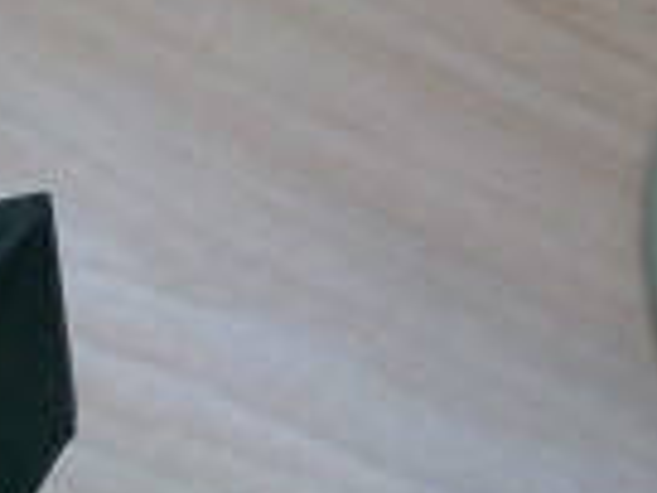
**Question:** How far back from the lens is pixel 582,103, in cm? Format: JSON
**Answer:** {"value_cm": 20.7}

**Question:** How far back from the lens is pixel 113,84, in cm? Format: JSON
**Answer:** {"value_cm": 22.3}

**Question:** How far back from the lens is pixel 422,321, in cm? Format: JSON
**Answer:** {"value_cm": 19.0}

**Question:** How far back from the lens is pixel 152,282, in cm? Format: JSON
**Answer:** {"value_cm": 20.0}

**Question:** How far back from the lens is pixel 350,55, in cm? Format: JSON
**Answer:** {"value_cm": 21.9}

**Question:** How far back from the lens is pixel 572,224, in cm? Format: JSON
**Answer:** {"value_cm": 19.5}

